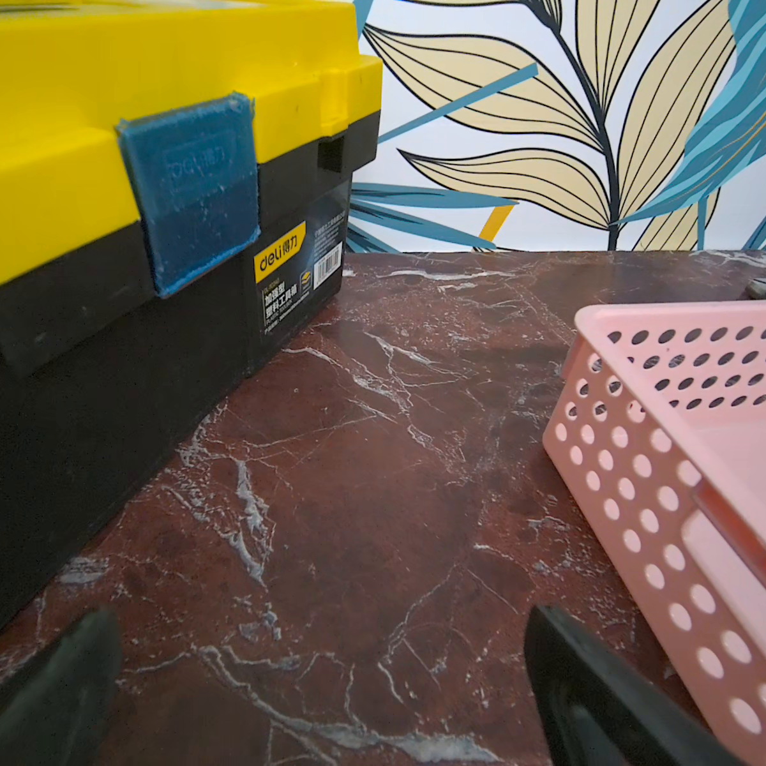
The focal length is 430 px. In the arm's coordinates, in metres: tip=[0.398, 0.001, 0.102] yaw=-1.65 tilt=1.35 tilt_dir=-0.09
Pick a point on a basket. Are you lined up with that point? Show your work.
Basket: pixel (740, 435)
Going straight down, the gripper lands at: (307, 742)
Offset right in the picture: about 0.262 m
Offset up in the picture: about 0.140 m
Picture right, in the arm's axes = (cos(yaw), sin(yaw)) = (cos(-1.65), sin(-1.65)) = (-0.079, -0.997)
Picture up, in the arm's axes = (-sin(yaw), cos(yaw)) = (0.997, -0.079)
Move = offset right * picture right + offset up * picture up = 0.262 * (-0.079, -0.997) + 0.140 * (0.997, -0.079) = (0.119, -0.272) m
Target = tip + move = (0.398, 0.001) + (0.119, -0.272) = (0.517, -0.271) m
Distance to move = sqrt(0.119^2 + (-0.272)^2) = 0.297 m
Lined up (within 0.02 m)? 0.297 >= 0.02, so no
